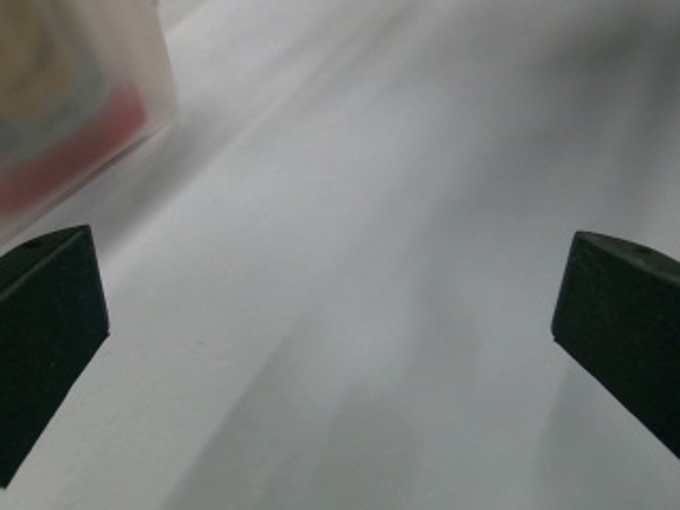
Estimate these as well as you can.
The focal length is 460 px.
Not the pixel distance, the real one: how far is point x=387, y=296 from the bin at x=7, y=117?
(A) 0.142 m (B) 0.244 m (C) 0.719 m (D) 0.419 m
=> A
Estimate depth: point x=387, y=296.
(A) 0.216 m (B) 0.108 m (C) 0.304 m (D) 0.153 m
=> D
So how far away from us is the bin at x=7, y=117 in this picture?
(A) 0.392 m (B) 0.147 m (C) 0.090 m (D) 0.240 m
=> B
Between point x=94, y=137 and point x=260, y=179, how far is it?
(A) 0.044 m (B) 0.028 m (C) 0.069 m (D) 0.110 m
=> C
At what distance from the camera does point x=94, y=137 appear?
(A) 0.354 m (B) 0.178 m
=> B
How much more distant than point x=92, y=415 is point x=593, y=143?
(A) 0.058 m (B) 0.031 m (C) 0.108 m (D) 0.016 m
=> A
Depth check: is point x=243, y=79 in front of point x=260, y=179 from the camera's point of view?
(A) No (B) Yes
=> A
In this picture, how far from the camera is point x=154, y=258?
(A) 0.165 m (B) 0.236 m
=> A
